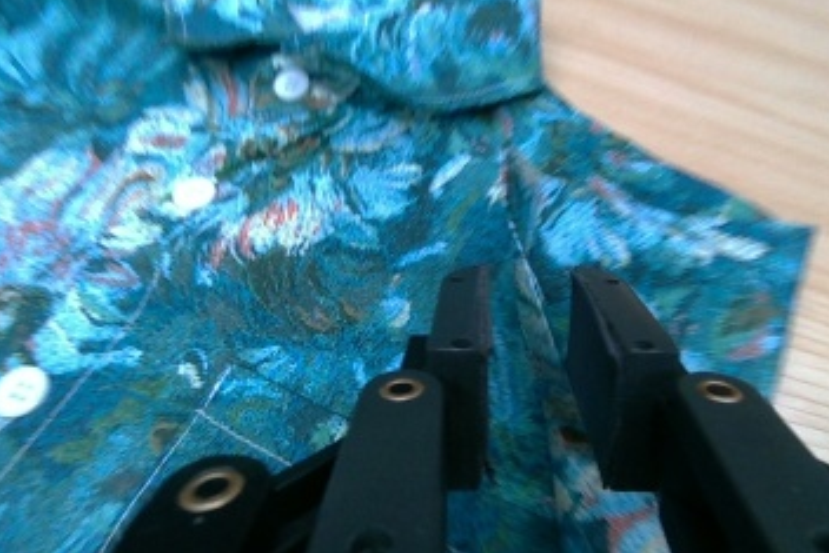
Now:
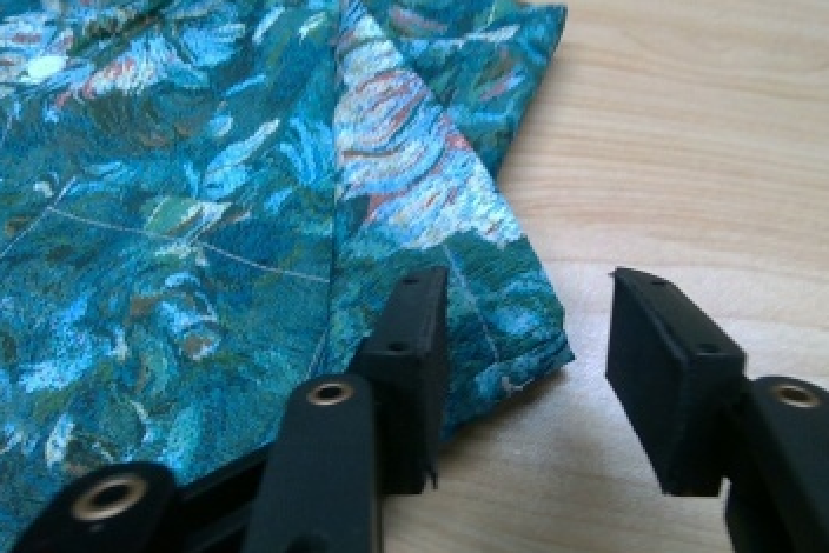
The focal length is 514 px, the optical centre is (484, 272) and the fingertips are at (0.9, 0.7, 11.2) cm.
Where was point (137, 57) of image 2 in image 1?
[301, 201]
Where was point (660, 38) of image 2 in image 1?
out of view
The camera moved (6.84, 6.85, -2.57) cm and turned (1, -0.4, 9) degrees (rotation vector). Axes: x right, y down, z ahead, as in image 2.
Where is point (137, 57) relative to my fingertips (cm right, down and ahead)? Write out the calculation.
Same point in image 1: (301, 201)
Lens distortion: small
Without the rotation = (301, 201) rotated by (-1, 0.4, -9) degrees = (297, 239)
Parallax in y = 239 - 57 = 182 px
Pixels from centre = 239 - 272 = -33 px
Depth = (focal length × move down - pixels from centre × move ahead) / parallax = (514 × 6.85 - (-33) × (-2.57)) / 182 = (3520.9 - 84.81) / 182 = 3436.09 / 182 = 18.9 cm
Right of the camera ≈ -12.9 cm
Down from the camera ≈ -8.0 cm
From the fingertips = (right, down, depth) - fingertips = (-12.9, -8.0, 18.9) - (0.9, 0.7, 11.2) = (-13.8, -8.7, 7.7) cm
Between the fingers? no
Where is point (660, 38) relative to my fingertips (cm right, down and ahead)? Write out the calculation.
Same point in image 1: out of view, so can't triangulate
Depth ≈ 19.6 cm
Right of the camera = (x - centre x) × depth / focal length = (660 - 484) × 19.6 / 514 = 6.7 cm
Down from the camera = (y - centre y) × depth / focal length = (38 - 272) × 19.6 / 514 = -8.9 cm
From the fingertips = (right, down, depth) - fingertips = (6.7, -8.9, 19.6) - (0.9, 0.7, 11.2) = (5.8, -9.6, 8.4) cm
Between the fingers? no
